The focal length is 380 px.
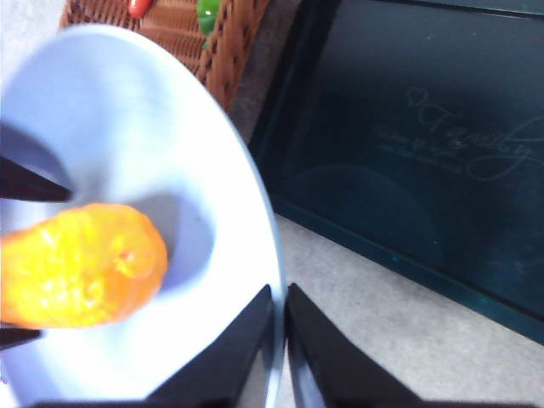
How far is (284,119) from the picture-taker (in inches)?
10.92

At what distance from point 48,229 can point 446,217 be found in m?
0.192

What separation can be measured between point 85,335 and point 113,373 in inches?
0.93

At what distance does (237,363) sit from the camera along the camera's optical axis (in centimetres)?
7.5

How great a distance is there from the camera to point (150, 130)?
0.503ft

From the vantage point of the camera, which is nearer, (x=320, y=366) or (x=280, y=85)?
(x=320, y=366)

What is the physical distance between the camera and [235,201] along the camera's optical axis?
0.136 m

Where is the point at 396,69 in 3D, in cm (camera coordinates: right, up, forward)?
(7.2, 8.2, 23.7)

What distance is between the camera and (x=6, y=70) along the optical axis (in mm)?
532

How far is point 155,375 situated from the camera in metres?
0.160

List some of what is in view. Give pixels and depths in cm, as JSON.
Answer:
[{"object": "corn", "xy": [81, 268], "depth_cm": 13.6}, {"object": "plate", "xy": [128, 127], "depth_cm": 15.9}, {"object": "wicker basket", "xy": [230, 43], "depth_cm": 25.1}, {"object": "tray", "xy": [408, 153], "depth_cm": 22.8}]

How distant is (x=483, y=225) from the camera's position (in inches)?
7.99

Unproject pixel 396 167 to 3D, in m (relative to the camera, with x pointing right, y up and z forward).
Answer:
(0.071, 0.021, 0.231)

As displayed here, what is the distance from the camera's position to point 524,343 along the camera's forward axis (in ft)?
0.624

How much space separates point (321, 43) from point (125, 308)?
0.698 ft

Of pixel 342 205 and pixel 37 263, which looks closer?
pixel 37 263

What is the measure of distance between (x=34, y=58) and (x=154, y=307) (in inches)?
4.28

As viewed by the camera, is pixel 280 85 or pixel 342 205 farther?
pixel 280 85
